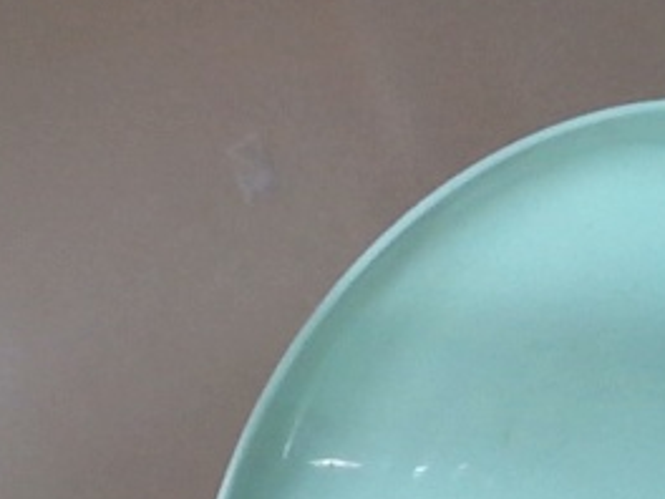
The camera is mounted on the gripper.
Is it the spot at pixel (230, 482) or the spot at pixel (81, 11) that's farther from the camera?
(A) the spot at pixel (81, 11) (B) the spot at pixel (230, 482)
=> A
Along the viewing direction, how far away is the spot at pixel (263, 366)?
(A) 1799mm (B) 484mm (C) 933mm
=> B
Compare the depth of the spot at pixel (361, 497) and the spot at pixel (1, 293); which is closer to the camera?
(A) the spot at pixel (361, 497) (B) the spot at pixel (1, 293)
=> A
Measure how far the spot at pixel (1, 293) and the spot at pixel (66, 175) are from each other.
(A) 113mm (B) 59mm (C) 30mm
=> A
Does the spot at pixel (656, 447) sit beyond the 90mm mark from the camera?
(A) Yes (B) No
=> A
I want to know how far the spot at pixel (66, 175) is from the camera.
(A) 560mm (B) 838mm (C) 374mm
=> A
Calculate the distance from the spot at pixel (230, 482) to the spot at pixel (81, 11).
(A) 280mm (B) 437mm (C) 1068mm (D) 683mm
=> B
